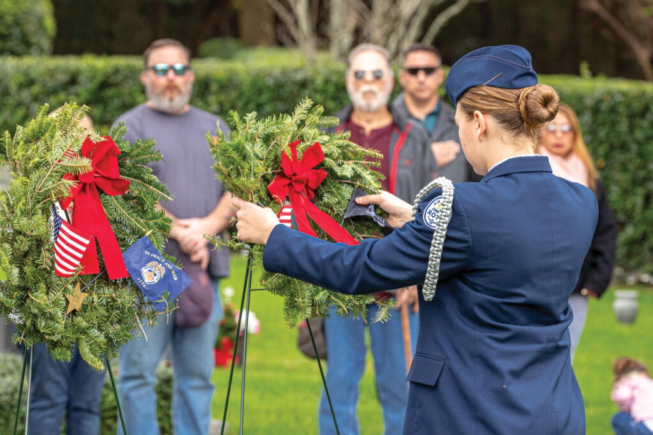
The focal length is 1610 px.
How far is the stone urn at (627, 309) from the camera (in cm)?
1778.1
